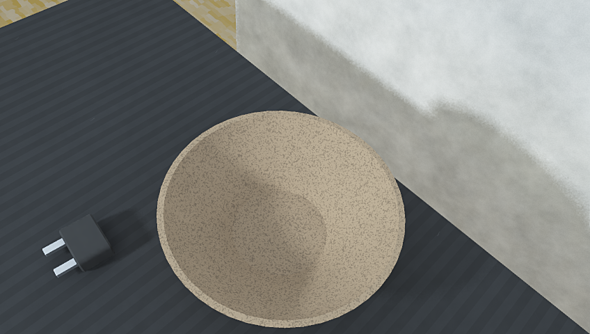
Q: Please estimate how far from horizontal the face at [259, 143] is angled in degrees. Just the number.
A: 43
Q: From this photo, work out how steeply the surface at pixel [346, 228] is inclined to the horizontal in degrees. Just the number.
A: 39
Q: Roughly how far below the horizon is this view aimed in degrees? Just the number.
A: 55
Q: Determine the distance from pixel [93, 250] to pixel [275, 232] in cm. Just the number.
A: 14.8
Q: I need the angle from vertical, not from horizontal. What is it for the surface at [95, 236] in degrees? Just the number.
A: 90
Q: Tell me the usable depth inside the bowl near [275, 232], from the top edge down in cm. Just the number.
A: 4.7
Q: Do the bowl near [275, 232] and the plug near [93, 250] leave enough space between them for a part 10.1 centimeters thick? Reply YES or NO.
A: NO
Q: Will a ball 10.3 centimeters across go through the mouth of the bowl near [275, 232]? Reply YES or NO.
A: YES
